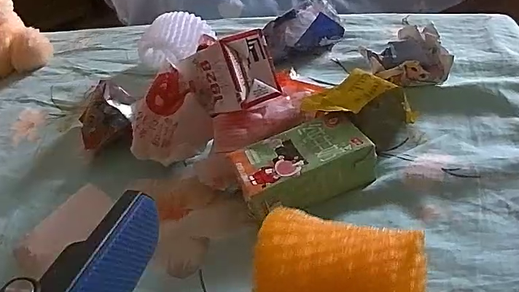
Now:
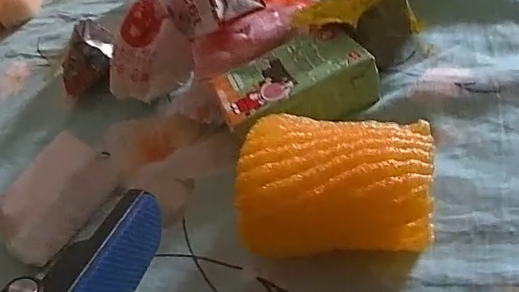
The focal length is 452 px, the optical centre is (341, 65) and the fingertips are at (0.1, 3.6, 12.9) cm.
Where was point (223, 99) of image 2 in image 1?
[241, 171]
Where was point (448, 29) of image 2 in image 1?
[438, 119]
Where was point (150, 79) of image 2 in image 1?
[171, 145]
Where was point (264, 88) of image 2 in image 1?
[277, 165]
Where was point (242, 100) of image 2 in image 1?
[258, 173]
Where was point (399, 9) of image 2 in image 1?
[396, 101]
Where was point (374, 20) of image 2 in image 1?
[374, 109]
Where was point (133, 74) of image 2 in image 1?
[154, 139]
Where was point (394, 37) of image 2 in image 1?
[390, 124]
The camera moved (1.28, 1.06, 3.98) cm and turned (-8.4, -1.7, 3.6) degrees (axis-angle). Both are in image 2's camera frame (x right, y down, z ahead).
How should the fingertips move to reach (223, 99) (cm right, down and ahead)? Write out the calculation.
Same point in image 1: (241, 171)
Lens distortion: small
With the camera's turn undone = (241, 171) rotated by (8.4, 1.7, -3.6) degrees = (262, 108)
Disparity in x = 262 - 223 = 39 px
Pixels from centre = 262 - 341 = -79 px
Depth = (focal length * move right - pixels from centre * move ahead) / disparity = (452 * 1.28 - (-79) * 3.98) / 39 = (578.56 - (-314.42)) / 39 = 892.98 / 39 = 22.9 cm
Right of the camera = (x - centre x) * depth / focal length = (223 - 341) * 22.9 / 452 = -6.0 cm
Down from the camera = (y - centre y) * depth / focal length = (99 - 65) * 22.9 / 452 = 1.7 cm
Offset = (right, down, depth) - fingertips = (-6.0, 1.7, 22.9) - (0.1, 3.6, 12.9) = (-6.1, -1.9, 10.0) cm
Would the fingertips close on that exact spot? no
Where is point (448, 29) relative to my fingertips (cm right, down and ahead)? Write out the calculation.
Same point in image 1: (438, 119)
Lens distortion: too large to triangulate
Depth ≈ 30.1 cm
Right of the camera ≈ 7.3 cm
Down from the camera ≈ -2.5 cm
Offset = (right, down, depth) - fingertips = (7.3, -2.5, 30.1) - (0.1, 3.6, 12.9) = (7.2, -6.1, 17.2) cm
Would the fingertips close on that exact spot? no
